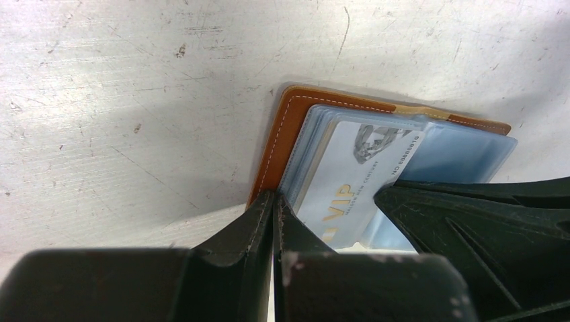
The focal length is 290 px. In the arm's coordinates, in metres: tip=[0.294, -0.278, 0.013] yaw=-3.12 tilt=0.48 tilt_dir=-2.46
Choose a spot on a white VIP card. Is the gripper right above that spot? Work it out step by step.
White VIP card: at (367, 154)
Going straight down, the gripper lands at: (270, 191)
Gap right in the picture ≈ 0.044 m
Gap up in the picture ≈ 0.022 m
Picture right, in the arm's axes = (cos(yaw), sin(yaw)) = (cos(-3.12), sin(-3.12)) = (-1.000, -0.022)
Picture up, in the arm's axes = (-sin(yaw), cos(yaw)) = (0.022, -1.000)
Move = gap right × picture right + gap up × picture up = 0.044 × (-1.000, -0.022) + 0.022 × (0.022, -1.000) = (-0.044, -0.023) m
New position = tip + move = (0.294, -0.278) + (-0.044, -0.023) = (0.250, -0.301) m
Length of the move = √((-0.044)² + (-0.023)²) = 0.050 m
Lined up (within 0.02 m)? 0.050 ≥ 0.02, so no
